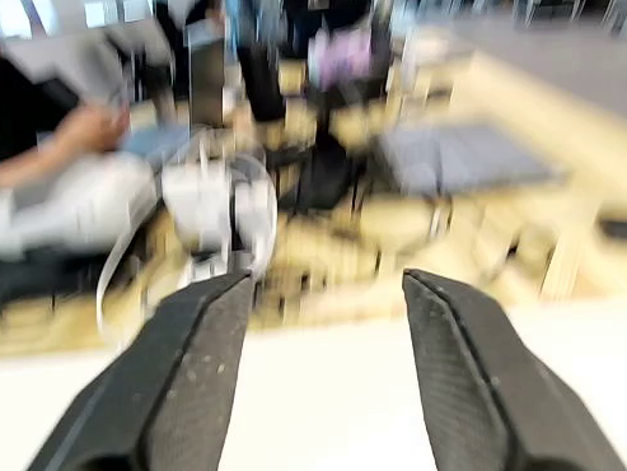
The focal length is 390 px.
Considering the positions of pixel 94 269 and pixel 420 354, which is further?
pixel 94 269

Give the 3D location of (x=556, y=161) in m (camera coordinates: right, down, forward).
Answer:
(0.380, -0.116, 0.597)

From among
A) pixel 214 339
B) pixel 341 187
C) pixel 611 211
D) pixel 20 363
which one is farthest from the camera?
pixel 341 187

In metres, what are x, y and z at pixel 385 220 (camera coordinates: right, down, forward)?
(0.099, -0.019, 0.521)

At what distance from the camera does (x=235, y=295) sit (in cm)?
8.9

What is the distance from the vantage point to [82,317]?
43.2cm

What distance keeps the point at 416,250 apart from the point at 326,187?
18.2cm

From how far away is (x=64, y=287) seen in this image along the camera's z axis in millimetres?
453

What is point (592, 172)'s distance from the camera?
55.3 centimetres

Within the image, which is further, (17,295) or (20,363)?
(17,295)

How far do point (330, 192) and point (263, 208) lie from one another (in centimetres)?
14.0

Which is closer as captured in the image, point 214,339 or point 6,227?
point 214,339

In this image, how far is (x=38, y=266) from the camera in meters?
0.490

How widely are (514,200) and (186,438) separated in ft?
1.798

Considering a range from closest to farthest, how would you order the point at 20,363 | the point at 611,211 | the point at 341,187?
the point at 20,363, the point at 611,211, the point at 341,187

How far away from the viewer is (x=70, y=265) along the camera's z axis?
48.2 cm

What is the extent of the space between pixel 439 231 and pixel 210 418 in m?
0.450

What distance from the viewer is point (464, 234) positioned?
469 mm

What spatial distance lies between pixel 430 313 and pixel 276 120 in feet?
3.116

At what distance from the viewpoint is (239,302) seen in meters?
0.091

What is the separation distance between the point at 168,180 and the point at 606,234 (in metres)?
0.517

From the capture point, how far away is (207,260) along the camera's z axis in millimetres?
438

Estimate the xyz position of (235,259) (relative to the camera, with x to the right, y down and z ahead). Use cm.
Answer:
(-8.4, 2.6, 42.3)
